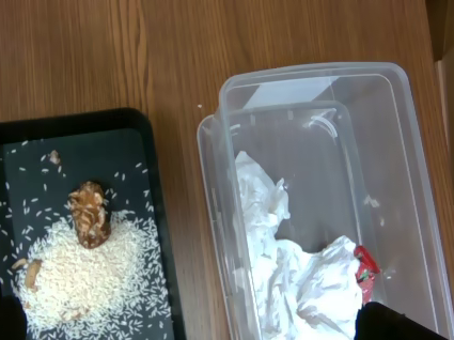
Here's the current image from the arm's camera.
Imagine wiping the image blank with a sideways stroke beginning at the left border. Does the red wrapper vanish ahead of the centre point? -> no
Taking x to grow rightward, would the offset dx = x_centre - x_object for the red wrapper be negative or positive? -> negative
